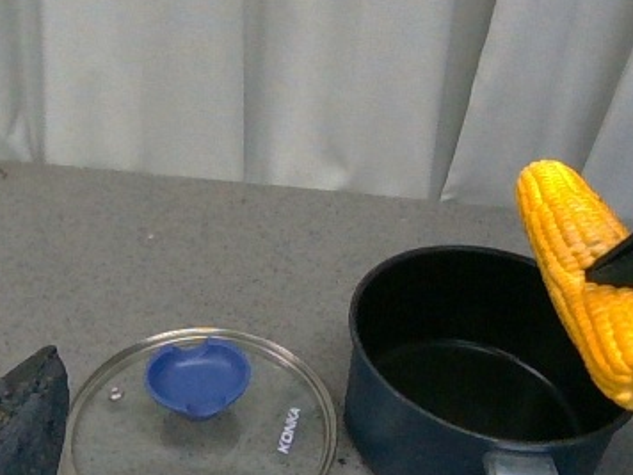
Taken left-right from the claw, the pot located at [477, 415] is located 11 cm right.
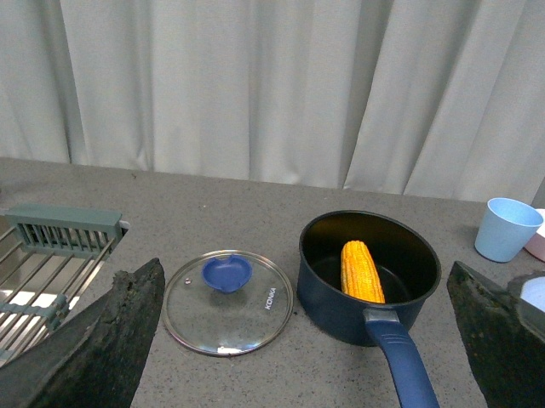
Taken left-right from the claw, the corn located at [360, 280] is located 10 cm right.
